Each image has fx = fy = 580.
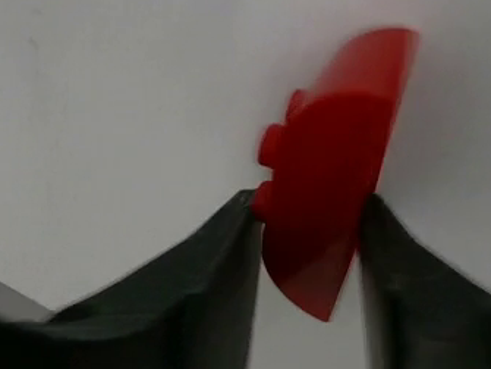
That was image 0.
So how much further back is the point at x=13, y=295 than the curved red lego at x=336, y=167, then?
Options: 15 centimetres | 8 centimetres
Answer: 15 centimetres
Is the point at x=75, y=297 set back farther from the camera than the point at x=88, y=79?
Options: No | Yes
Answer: Yes
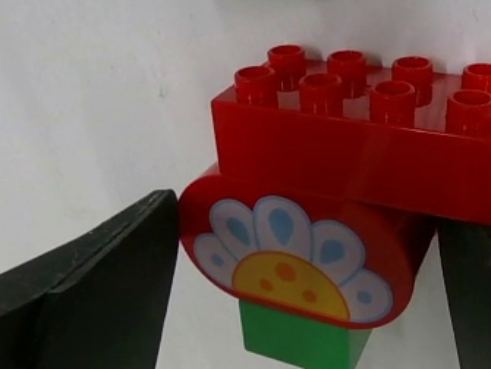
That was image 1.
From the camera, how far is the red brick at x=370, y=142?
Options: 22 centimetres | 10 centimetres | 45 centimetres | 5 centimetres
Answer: 10 centimetres
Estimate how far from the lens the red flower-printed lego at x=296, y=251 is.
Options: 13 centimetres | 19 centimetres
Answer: 13 centimetres
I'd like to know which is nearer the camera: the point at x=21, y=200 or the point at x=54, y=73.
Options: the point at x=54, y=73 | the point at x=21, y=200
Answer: the point at x=54, y=73
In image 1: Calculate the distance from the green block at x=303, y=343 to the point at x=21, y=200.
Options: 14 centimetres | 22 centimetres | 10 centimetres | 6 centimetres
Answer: 14 centimetres
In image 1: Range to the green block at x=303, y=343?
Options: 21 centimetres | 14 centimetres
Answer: 14 centimetres
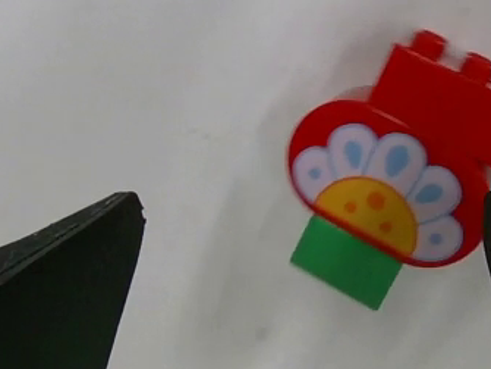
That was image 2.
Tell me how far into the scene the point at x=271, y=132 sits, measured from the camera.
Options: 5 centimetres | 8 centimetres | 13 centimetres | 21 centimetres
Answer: 21 centimetres
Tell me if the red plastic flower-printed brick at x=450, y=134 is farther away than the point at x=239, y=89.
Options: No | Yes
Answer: No
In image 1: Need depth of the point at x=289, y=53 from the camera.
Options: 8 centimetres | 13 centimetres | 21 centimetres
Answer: 13 centimetres
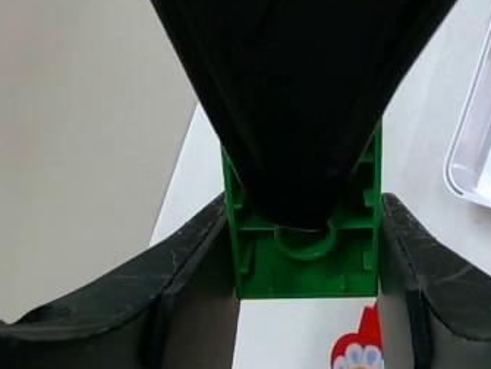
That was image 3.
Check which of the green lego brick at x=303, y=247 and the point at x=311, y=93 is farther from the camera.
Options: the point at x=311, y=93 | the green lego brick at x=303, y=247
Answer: the green lego brick at x=303, y=247
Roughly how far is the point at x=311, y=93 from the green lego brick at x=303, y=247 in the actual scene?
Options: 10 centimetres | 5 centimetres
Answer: 5 centimetres
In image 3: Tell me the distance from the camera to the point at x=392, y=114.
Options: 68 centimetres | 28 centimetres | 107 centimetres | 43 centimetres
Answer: 43 centimetres
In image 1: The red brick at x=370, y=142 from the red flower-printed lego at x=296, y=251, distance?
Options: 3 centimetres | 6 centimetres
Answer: 3 centimetres
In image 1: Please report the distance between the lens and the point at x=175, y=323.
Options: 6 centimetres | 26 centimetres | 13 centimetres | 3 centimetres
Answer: 13 centimetres
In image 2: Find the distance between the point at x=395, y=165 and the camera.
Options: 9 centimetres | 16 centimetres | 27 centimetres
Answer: 16 centimetres
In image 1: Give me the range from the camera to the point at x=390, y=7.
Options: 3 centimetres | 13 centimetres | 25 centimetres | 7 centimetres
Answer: 13 centimetres
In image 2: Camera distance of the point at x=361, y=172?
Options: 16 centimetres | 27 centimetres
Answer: 16 centimetres
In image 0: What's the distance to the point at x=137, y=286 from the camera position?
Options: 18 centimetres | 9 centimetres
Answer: 9 centimetres
